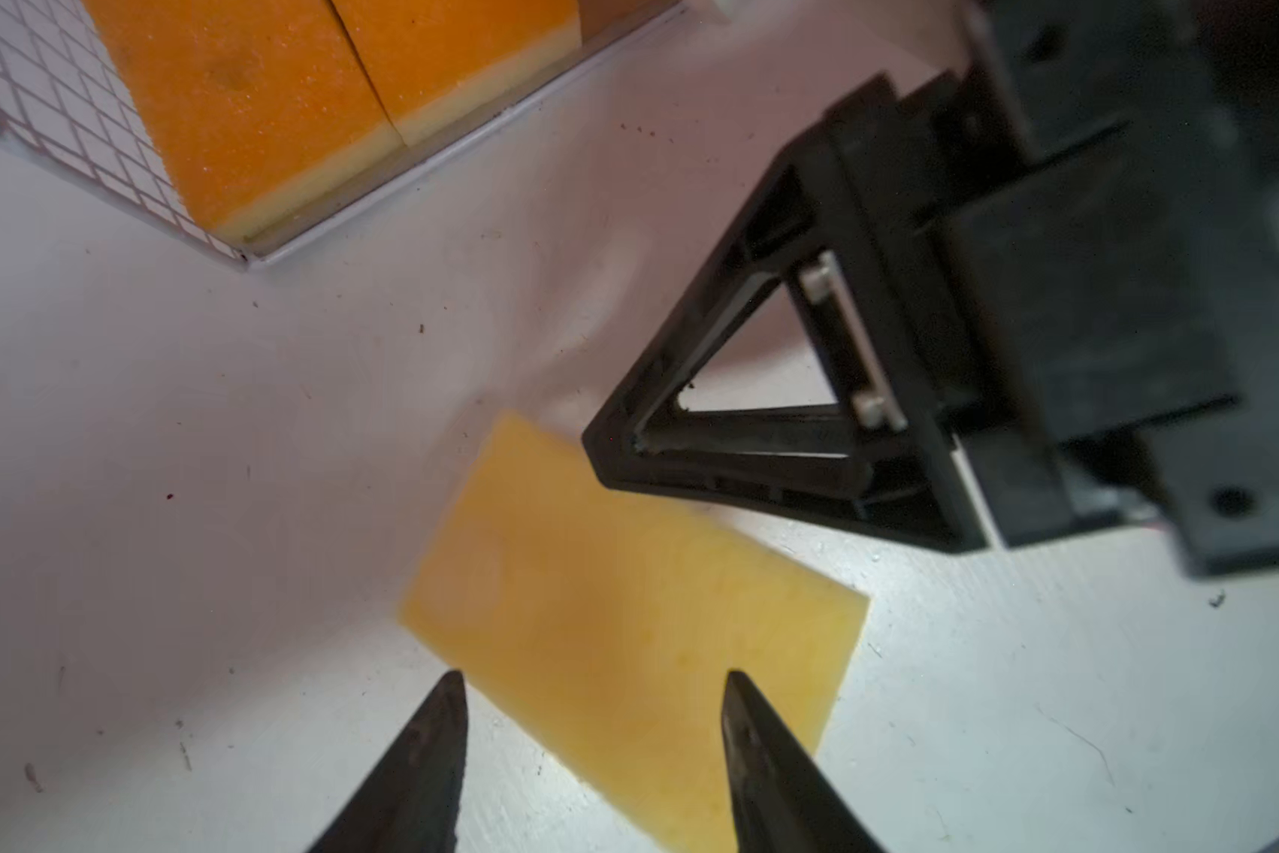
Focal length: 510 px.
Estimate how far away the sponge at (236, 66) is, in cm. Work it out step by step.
True size ~ 6.7 cm
Edge pixels: (141, 116), (335, 16)
Size in pixels = sqrt((335 - 141)**2 + (116 - 16)**2) = 218 px
Distance from the camera = focal length * true size / size in pixels = 510 * 6.7 / 218 = 15.7 cm
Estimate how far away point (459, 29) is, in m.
0.159
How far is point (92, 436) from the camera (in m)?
0.188
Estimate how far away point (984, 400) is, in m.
0.073
